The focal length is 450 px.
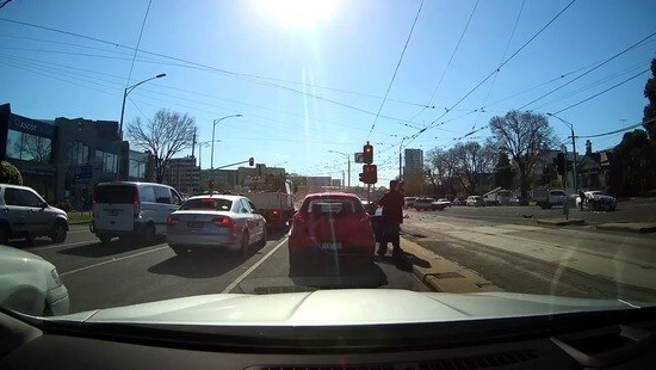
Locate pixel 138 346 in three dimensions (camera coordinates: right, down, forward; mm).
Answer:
(-989, 843, 2348)

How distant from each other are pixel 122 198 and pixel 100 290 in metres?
8.13

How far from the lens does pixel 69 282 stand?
7.41m

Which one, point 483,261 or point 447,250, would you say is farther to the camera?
point 447,250

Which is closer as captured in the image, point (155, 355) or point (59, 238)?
point (155, 355)

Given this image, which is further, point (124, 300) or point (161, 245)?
point (161, 245)

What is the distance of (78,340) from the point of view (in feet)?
7.81

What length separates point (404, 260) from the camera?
1111 centimetres

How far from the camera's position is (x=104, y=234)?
14242 mm

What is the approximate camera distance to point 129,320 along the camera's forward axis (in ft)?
8.33

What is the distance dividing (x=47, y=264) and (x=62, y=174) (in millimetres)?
9284

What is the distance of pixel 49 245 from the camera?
1284 centimetres

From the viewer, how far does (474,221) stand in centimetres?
2780

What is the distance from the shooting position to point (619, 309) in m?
2.93

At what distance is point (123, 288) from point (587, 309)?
21.4 ft

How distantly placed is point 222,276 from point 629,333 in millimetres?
7136

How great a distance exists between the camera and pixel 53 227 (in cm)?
1331

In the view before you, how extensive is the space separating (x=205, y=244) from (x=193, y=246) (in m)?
0.37

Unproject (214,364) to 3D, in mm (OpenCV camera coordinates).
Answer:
(-551, 865, 2179)

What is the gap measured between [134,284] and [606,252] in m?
10.4

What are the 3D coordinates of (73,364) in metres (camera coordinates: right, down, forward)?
(-1.22, 0.86, 2.15)

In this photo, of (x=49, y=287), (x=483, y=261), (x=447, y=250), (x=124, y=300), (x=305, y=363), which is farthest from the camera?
(x=447, y=250)

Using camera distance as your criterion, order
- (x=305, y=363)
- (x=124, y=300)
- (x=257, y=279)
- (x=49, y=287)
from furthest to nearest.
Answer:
(x=257, y=279) → (x=124, y=300) → (x=49, y=287) → (x=305, y=363)
